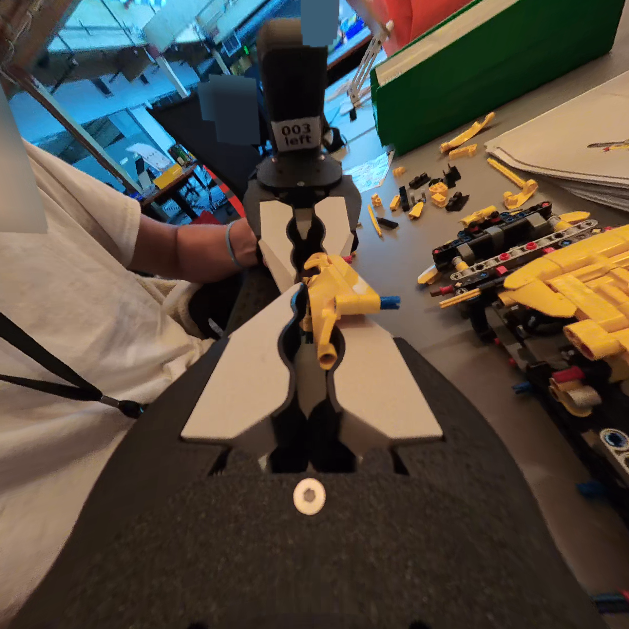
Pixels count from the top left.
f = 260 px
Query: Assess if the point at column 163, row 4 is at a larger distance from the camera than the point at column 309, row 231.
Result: yes
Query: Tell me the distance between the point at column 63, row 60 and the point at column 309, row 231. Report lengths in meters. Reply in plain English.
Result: Approximately 7.433 metres.
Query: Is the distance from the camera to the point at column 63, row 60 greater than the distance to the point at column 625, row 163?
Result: yes
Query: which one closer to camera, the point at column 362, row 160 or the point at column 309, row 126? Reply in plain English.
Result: The point at column 309, row 126 is nearer the lens.
